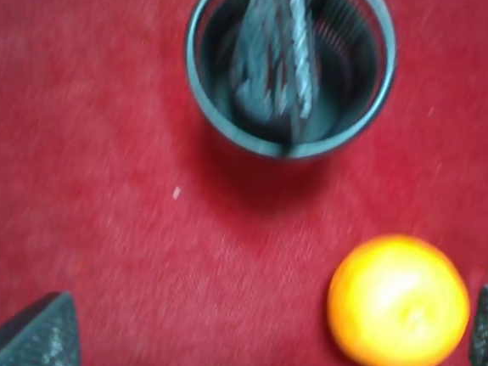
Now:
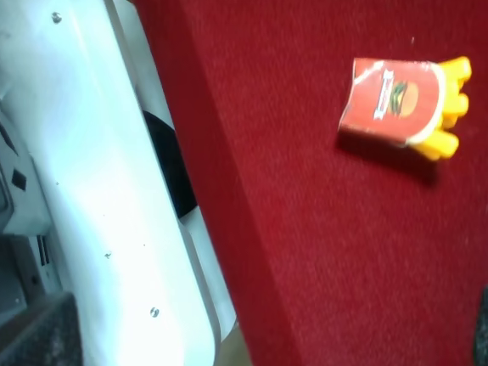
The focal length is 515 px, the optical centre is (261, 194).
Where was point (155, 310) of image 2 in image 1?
out of view
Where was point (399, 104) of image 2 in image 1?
out of view
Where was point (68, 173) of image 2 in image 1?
out of view
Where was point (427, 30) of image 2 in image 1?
out of view
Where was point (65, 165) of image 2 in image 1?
out of view
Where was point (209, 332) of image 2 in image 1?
out of view
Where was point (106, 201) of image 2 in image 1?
out of view
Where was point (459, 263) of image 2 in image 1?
out of view
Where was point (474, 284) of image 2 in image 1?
out of view
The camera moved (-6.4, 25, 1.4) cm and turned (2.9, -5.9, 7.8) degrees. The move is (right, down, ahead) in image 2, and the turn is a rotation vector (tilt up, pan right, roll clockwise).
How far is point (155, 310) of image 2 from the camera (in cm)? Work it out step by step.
Same point in image 1: out of view, so can't triangulate
Depth by eye ≈ 45.9 cm
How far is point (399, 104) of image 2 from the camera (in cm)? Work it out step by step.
Same point in image 1: out of view, so can't triangulate
Depth by eye ≈ 27.3 cm
